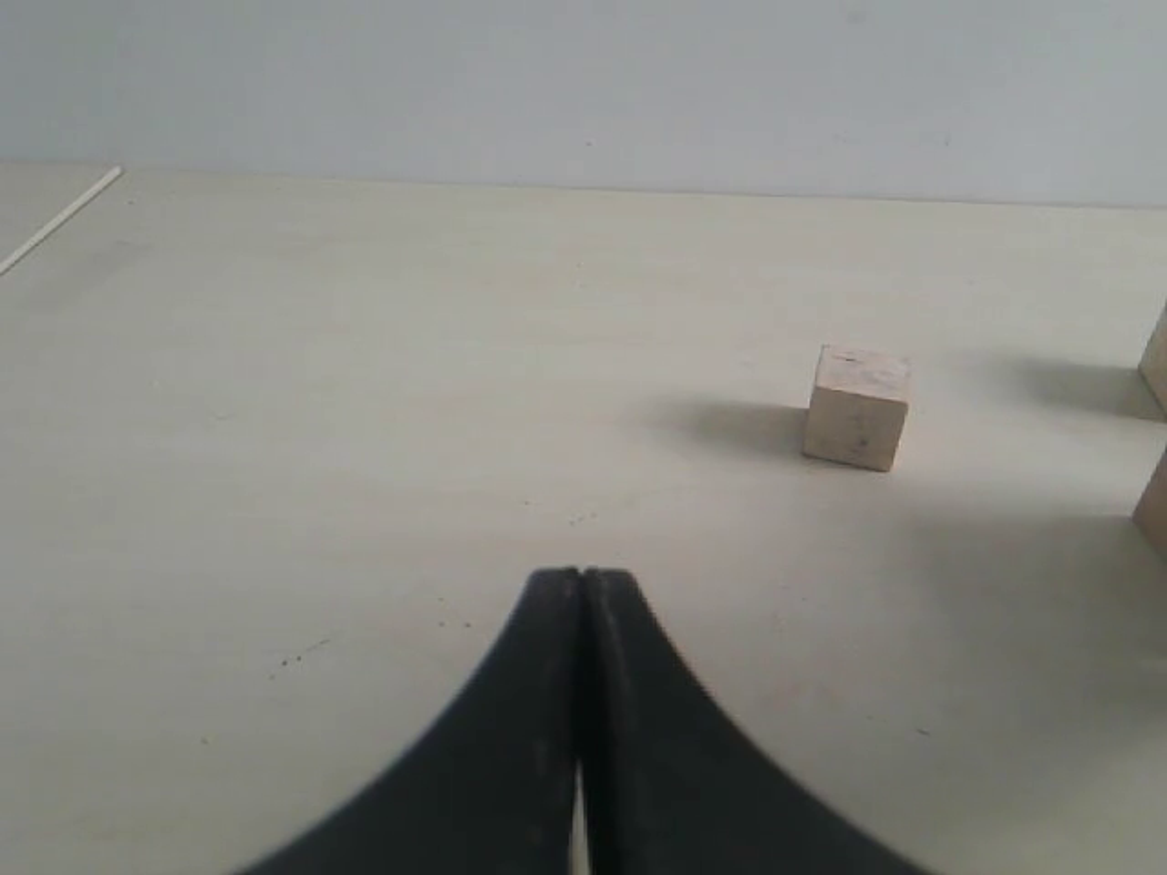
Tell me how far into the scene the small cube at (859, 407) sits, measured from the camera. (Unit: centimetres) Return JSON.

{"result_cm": 39.5}

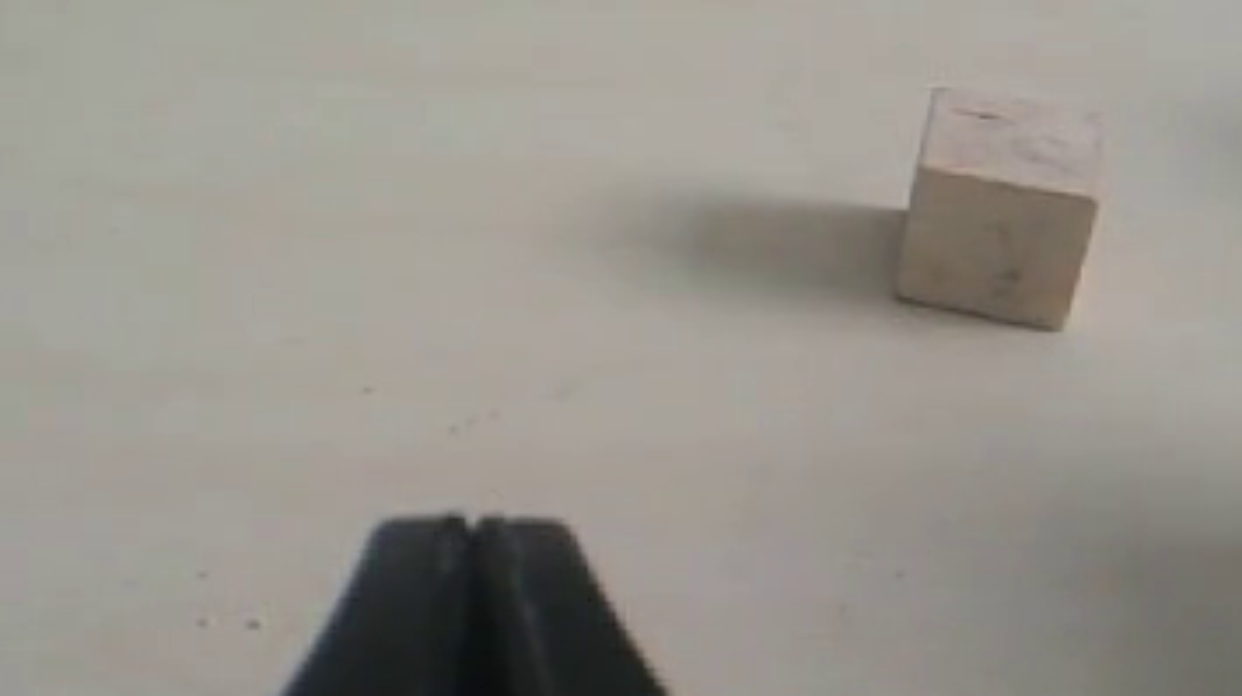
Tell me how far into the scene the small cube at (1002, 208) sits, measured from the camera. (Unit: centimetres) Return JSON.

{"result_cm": 39.5}

